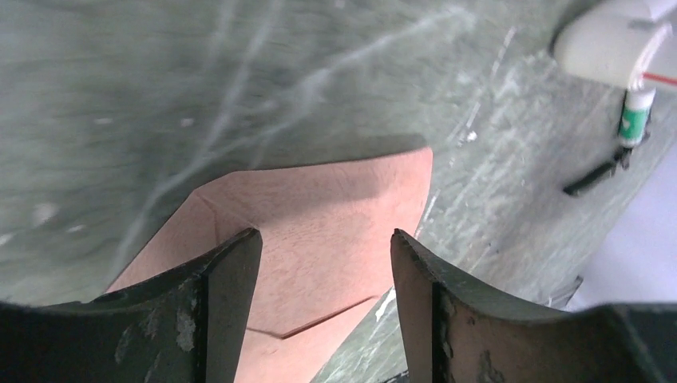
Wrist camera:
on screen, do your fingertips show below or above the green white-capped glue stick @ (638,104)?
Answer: Below.
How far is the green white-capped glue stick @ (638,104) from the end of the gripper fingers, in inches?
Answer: 13.7 in.
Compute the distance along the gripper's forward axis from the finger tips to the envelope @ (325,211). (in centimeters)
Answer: 1.8 cm.
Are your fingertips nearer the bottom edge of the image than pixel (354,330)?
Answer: No.
